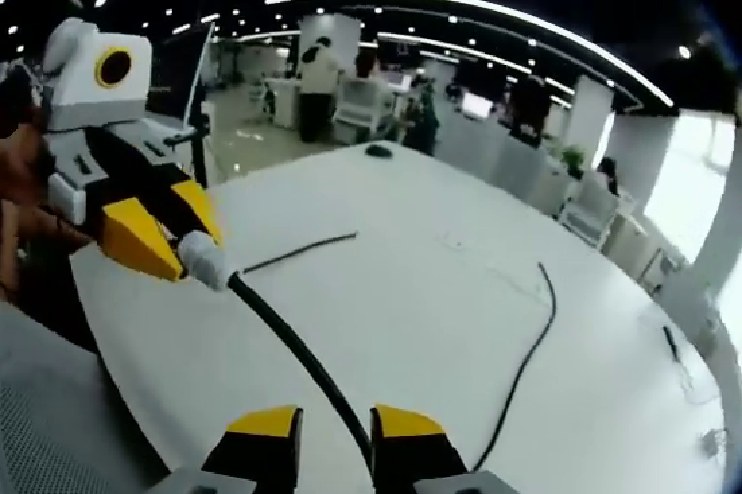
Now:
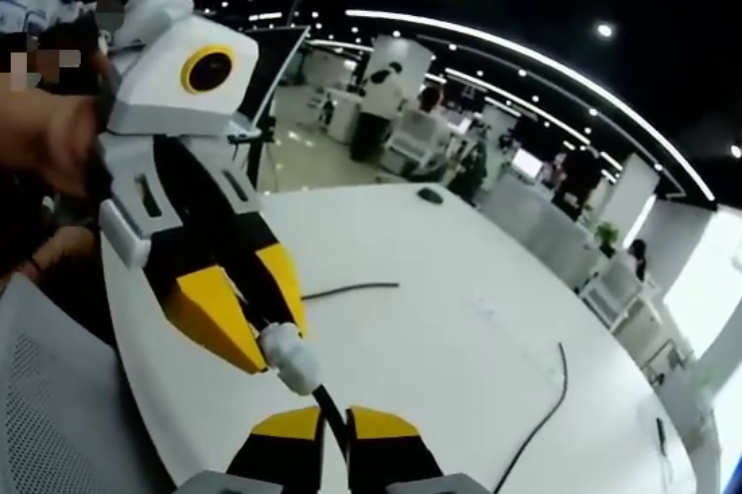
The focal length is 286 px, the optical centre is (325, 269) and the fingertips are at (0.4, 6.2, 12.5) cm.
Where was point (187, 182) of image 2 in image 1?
[114, 153]
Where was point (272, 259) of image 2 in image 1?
[186, 191]
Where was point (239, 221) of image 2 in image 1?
[156, 169]
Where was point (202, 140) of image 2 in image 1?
[124, 125]
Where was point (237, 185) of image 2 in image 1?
[156, 148]
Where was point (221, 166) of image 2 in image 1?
[142, 139]
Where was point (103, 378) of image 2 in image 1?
[88, 382]
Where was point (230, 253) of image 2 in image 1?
[151, 194]
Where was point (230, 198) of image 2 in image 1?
[148, 156]
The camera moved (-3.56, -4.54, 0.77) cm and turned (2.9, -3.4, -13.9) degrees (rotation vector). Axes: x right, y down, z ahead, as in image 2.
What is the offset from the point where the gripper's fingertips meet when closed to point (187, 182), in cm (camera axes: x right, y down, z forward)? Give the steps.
Match in image 1: (114, 153)
Lens distortion: too large to triangulate
Estimated depth ~ 13.7 cm
Right of the camera ~ -7.5 cm
Down from the camera ~ -4.7 cm
From the fingertips = (right, down, depth) - fingertips = (-7.5, -4.7, 13.7) - (0.4, 6.2, 12.5) = (-7.9, -10.9, 1.2) cm
Between the fingers? no
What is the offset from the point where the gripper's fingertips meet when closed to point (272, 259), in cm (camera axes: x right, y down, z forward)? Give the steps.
Match in image 1: (186, 191)
Lens distortion: too large to triangulate
Estimated depth ~ 14.0 cm
Right of the camera = (x - centre x) * depth / focal length = (272 - 325) * 14.0 / 286 = -2.6 cm
Down from the camera = (y - centre y) * depth / focal length = (259 - 269) * 14.0 / 286 = -0.5 cm
From the fingertips = (right, down, depth) - fingertips = (-2.6, -0.5, 14.0) - (0.4, 6.2, 12.5) = (-3.0, -6.7, 1.5) cm
Between the fingers? no
